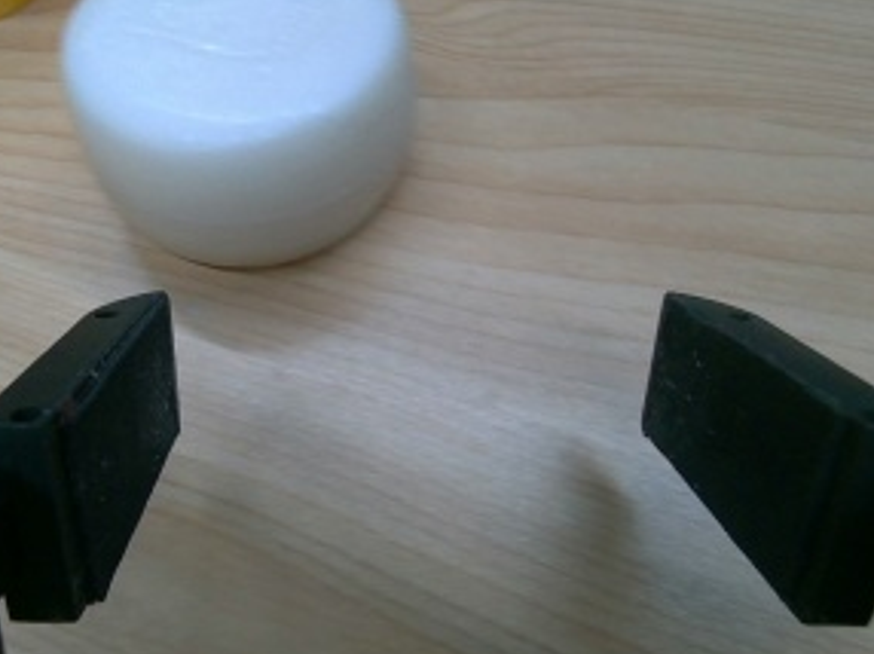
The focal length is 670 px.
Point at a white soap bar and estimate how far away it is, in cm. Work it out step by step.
Location: (236, 62)
Endpoints: (71, 103), (411, 103)
Size in pixels = 411 − 71 = 340 px
Actual size ≈ 6.0 cm
Distance = focal length × actual size ÷ size in pixels = 670 × 6.0 ÷ 340 = 11.8 cm
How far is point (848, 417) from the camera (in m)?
0.062
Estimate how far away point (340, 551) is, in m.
0.107
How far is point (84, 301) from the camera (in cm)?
13.2
